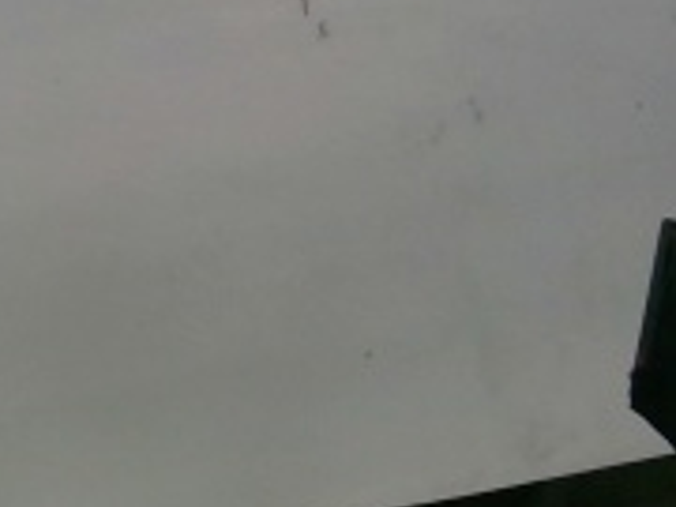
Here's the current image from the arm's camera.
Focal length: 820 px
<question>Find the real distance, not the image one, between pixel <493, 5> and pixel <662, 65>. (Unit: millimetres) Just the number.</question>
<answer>55</answer>
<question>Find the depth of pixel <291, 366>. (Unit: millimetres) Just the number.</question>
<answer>257</answer>
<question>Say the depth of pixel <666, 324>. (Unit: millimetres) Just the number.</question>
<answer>96</answer>
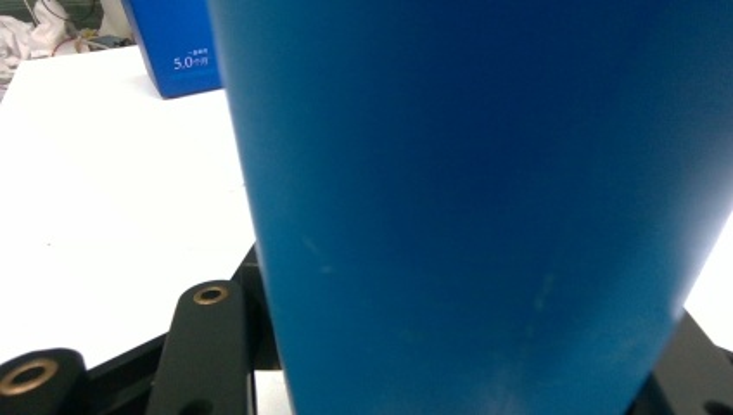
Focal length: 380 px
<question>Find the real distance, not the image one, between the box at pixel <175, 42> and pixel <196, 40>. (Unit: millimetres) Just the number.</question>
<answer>18</answer>
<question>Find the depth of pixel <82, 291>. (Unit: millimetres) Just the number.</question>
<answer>179</answer>
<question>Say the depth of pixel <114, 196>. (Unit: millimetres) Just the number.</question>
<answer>240</answer>
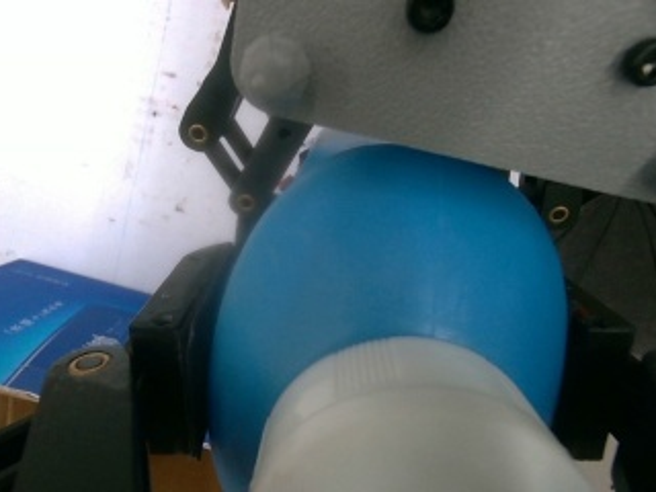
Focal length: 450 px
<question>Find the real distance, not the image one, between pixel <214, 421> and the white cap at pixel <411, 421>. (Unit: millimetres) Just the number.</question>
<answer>47</answer>
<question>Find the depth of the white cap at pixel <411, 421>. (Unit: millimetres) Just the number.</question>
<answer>49</answer>
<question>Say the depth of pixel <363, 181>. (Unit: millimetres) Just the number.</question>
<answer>78</answer>
